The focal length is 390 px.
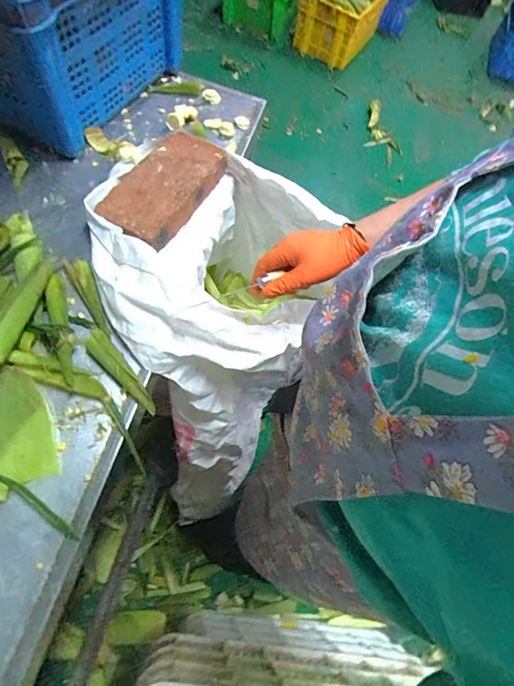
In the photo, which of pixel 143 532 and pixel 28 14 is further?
pixel 143 532

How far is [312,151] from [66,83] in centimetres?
163.2

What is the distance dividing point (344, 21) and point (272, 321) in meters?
2.382

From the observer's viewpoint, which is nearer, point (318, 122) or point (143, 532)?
point (143, 532)

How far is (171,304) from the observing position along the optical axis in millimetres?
513

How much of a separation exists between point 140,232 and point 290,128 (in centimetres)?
176.7

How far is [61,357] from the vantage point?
1.631ft

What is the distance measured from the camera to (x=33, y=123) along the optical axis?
0.641 metres

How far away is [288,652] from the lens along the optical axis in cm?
84.4

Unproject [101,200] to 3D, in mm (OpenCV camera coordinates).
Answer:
(-240, -223, 594)

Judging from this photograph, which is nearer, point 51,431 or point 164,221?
point 51,431

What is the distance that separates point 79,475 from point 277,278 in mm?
335

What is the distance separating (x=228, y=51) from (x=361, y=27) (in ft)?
2.574

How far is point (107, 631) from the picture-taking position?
40.27 inches

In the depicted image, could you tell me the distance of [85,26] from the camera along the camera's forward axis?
0.570 meters

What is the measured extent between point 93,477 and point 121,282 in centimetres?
24.5

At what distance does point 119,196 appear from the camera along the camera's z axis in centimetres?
59.0

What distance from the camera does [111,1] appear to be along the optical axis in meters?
0.584

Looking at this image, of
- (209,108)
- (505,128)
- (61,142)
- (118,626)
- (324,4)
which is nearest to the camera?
(61,142)

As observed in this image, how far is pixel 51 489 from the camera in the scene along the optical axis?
0.459m

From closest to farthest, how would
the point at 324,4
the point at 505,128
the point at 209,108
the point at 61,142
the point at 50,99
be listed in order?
the point at 50,99
the point at 61,142
the point at 209,108
the point at 324,4
the point at 505,128

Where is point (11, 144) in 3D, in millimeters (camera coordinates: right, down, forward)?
(-411, -333, 638)

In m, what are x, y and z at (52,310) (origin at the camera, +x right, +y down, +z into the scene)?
(-0.276, -0.045, 0.528)
